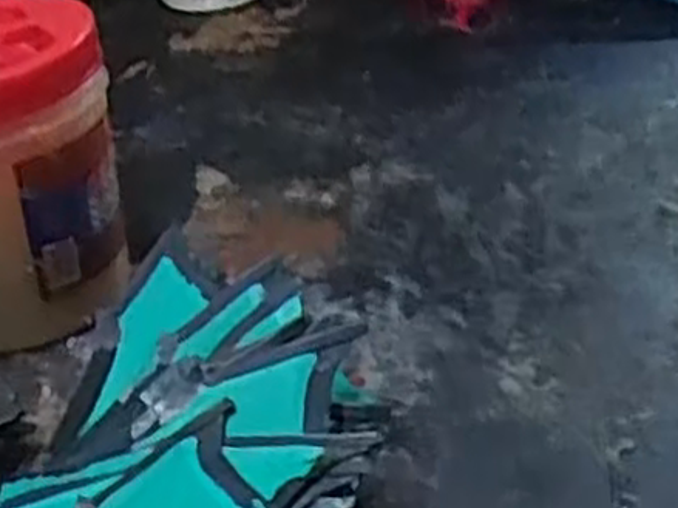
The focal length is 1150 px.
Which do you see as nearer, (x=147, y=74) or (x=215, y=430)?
(x=215, y=430)

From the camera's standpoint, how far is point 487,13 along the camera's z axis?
87.1cm

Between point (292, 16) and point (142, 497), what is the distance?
0.60 m

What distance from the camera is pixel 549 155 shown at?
2.228 feet

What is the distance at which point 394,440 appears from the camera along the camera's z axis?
475 millimetres

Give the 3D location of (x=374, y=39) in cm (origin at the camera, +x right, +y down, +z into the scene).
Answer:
(2.7, -16.1, 86.1)

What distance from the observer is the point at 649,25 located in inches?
32.68

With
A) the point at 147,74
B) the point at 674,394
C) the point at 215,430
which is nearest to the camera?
the point at 215,430

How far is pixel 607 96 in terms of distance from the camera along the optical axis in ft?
2.50

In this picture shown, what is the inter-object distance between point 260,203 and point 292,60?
0.21 m

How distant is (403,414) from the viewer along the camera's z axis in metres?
0.49

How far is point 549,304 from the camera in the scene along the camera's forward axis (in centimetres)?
54.9

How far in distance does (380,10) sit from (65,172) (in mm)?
446

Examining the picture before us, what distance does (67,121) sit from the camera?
0.51 metres

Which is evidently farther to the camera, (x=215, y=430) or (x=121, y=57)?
(x=121, y=57)

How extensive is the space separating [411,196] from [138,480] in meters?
0.30

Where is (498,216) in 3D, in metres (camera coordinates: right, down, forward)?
(0.086, -0.020, 0.615)

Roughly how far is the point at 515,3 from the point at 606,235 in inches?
13.45

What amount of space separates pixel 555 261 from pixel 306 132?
223 millimetres

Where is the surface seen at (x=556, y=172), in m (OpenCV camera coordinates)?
(0.126, -0.047, 0.661)

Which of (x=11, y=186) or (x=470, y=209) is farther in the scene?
(x=470, y=209)

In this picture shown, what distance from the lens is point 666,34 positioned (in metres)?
0.82

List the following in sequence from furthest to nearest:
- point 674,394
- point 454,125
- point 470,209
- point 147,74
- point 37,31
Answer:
point 147,74
point 454,125
point 470,209
point 37,31
point 674,394
